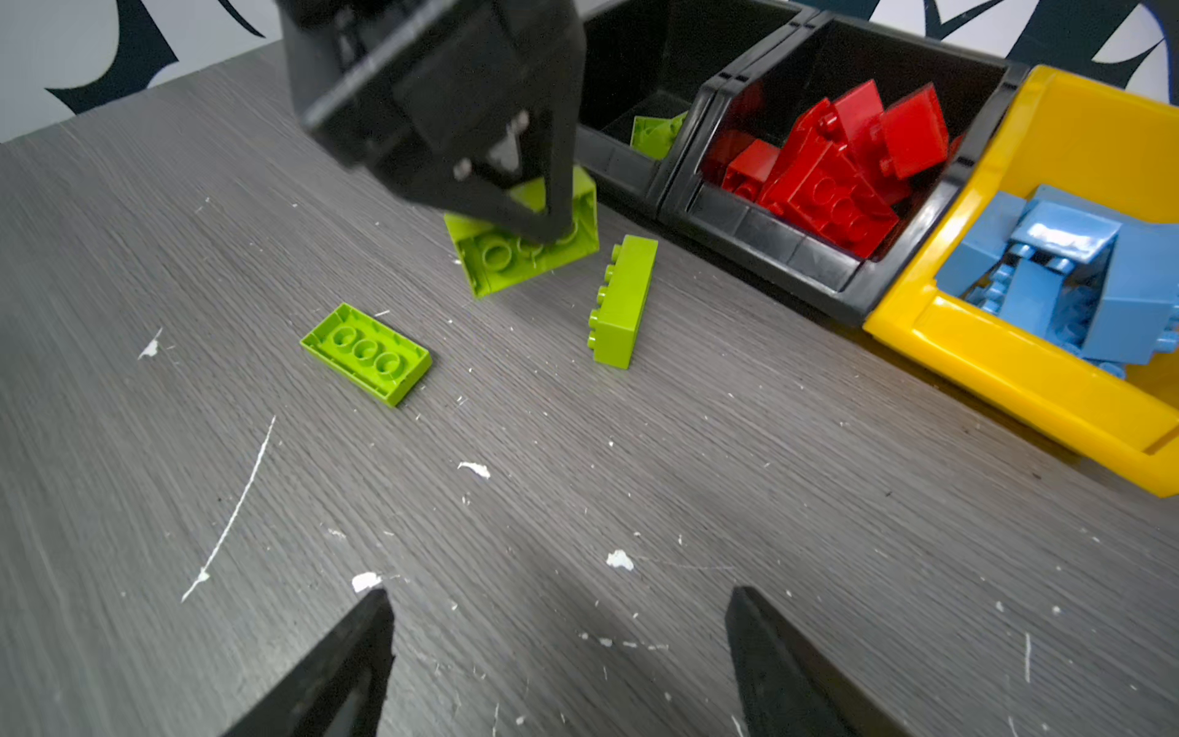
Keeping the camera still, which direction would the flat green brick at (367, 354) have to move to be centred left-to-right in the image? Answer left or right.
right
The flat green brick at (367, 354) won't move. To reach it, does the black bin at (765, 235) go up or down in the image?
down
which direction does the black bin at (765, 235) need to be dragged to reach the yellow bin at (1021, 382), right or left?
right
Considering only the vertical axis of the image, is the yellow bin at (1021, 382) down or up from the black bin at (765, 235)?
down
